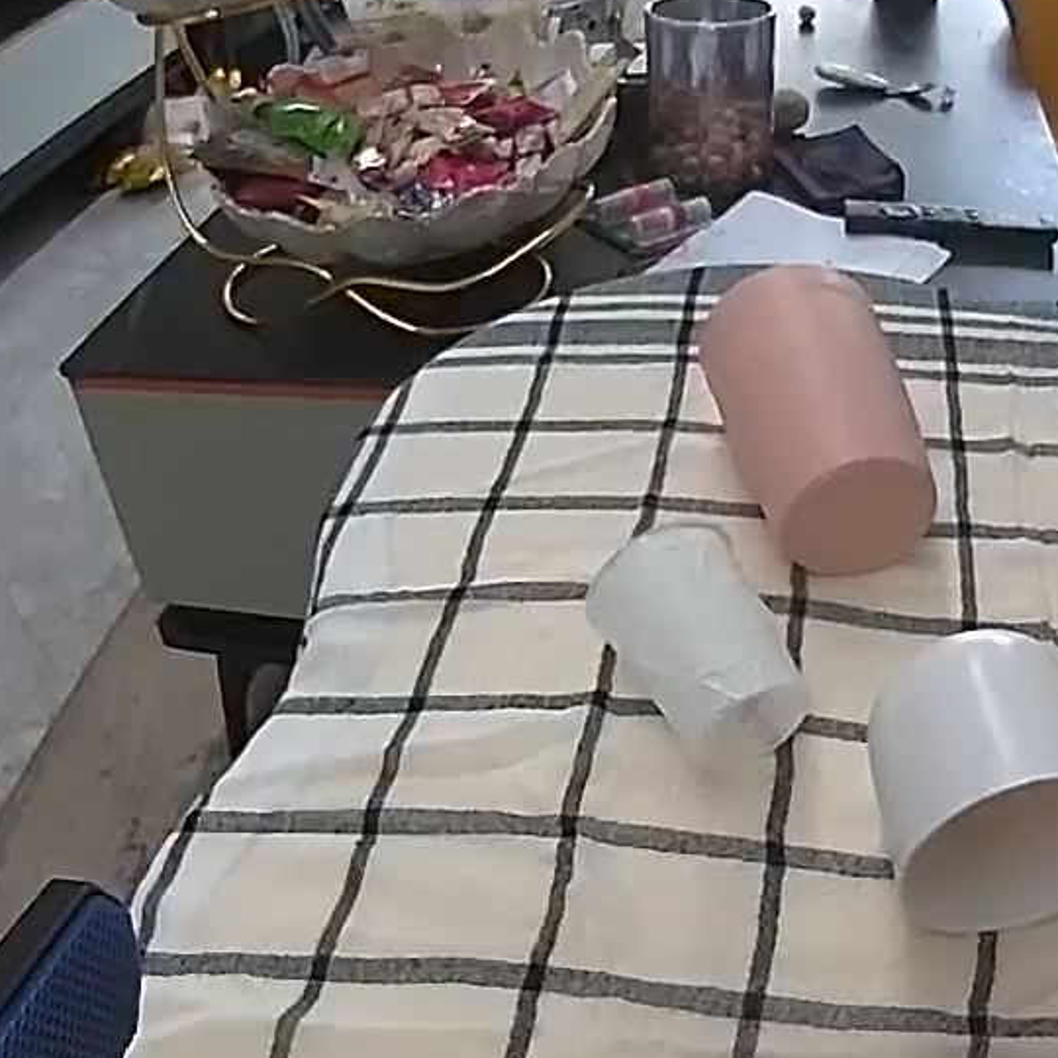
Q1. Which border of the frame, right or left, lies nearest the pink cup seen at x=817, y=416?
A1. Right.

Q2. Which direction, left or right as seen by the camera, moves the pink cup seen at x=817, y=416 horizontally farther from the white cup seen at x=994, y=778?
A2. Left.

